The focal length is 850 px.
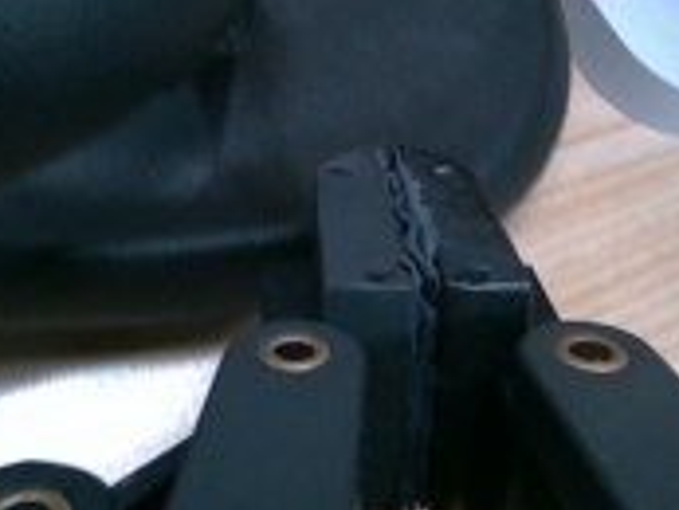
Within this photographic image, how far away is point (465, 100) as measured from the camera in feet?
0.413

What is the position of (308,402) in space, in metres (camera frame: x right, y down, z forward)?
(-0.003, 0.012, 0.068)

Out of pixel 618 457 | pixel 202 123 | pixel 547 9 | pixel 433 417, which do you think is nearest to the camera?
pixel 618 457

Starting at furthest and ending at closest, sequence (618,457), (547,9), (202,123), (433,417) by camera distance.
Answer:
(547,9), (202,123), (433,417), (618,457)

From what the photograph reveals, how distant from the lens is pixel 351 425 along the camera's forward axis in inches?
2.59

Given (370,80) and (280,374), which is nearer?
(280,374)

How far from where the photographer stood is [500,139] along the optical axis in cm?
12.3

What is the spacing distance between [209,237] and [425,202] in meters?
0.031

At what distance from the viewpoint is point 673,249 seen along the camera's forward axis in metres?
0.147

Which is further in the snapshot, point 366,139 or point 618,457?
point 366,139

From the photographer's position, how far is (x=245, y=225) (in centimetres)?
11.0

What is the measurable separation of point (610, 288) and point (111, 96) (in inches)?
3.62

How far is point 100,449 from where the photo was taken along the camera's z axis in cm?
11.4

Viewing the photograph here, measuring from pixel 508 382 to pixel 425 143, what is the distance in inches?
1.74

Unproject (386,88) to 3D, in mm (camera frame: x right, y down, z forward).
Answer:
(7, -25, 124)

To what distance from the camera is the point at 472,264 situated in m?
0.081

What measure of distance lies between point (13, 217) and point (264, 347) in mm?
43

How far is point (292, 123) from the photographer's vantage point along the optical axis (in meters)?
0.118

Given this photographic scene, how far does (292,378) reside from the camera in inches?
2.80

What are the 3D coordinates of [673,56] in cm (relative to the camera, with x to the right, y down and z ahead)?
(5.7, -3.4, 14.6)

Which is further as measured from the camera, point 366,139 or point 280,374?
point 366,139

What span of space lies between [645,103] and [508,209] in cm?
4.1
